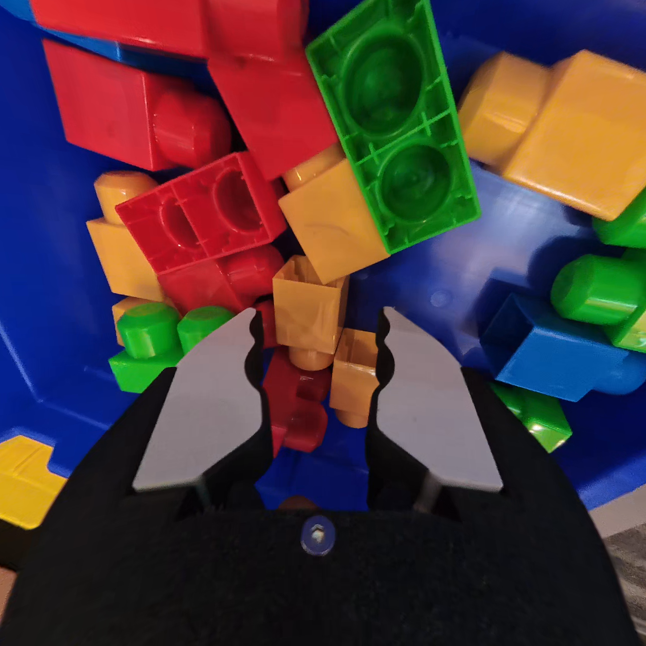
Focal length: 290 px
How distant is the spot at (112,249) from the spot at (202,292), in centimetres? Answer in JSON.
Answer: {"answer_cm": 4.8}
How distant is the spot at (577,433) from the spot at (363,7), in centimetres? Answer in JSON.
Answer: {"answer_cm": 19.3}
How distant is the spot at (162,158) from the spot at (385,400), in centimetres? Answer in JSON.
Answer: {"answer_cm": 12.7}
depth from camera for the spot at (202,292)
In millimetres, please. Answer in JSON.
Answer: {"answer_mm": 145}
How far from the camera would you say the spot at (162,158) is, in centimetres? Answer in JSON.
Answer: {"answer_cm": 12.1}
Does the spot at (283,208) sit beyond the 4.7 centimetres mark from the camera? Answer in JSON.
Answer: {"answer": true}
